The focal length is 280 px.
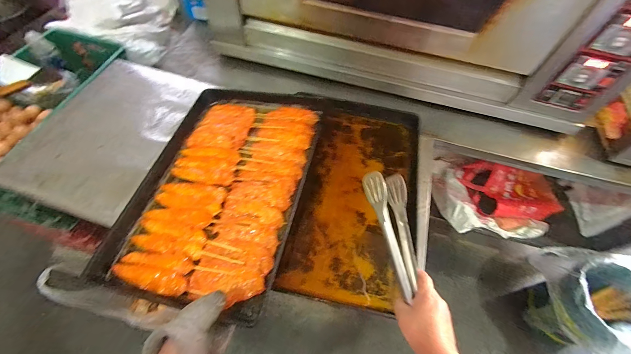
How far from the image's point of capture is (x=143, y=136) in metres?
0.803

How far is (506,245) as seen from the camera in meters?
1.381

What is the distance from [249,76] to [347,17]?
432mm

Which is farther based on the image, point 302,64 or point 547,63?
point 302,64

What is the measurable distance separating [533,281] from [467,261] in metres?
0.313

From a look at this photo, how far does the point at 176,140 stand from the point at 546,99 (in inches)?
44.13

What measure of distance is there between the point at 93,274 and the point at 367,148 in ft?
2.470

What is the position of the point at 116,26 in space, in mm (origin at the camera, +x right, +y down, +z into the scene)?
(-788, -596, 1119)

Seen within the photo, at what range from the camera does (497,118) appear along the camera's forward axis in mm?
1050

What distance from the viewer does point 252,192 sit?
2.256 feet

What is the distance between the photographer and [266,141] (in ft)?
2.600

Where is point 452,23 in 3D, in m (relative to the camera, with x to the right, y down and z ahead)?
(0.428, -0.480, 0.882)

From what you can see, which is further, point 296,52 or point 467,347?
point 467,347

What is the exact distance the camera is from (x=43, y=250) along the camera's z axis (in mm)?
1242

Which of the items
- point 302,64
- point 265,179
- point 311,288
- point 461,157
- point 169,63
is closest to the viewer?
point 311,288

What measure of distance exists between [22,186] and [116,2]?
0.758 meters

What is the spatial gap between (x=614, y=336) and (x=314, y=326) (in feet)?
3.517

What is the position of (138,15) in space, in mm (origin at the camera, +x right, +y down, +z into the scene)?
(-729, -666, 1167)

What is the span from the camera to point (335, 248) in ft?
2.258

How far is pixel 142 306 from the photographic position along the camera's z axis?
984 mm

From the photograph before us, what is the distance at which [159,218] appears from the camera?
2.206 ft

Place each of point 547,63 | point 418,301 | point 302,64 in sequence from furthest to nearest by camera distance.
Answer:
point 302,64 > point 547,63 > point 418,301
